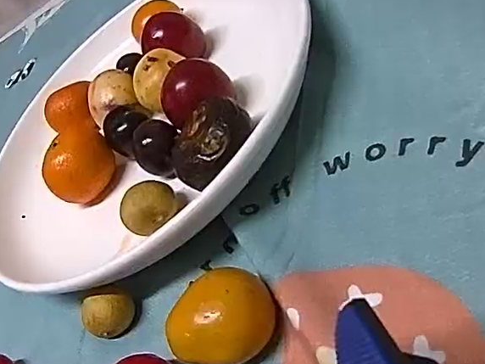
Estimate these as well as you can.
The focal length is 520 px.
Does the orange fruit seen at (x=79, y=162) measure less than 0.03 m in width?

no

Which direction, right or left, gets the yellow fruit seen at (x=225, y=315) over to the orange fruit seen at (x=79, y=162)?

left

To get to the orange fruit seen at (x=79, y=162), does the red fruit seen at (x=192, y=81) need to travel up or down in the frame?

down

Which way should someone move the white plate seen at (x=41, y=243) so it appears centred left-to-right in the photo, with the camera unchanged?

right

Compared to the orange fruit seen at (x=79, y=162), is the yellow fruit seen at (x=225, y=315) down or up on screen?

down

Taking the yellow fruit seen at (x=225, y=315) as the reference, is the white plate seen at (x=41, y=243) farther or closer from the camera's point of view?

farther

